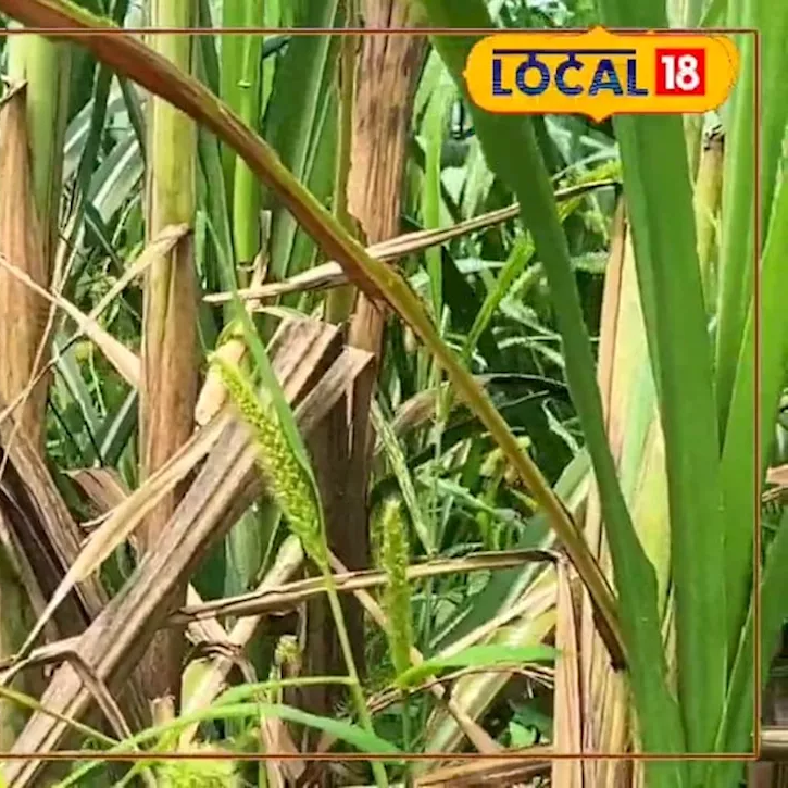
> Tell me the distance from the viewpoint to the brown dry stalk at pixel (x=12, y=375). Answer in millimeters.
1474 millimeters
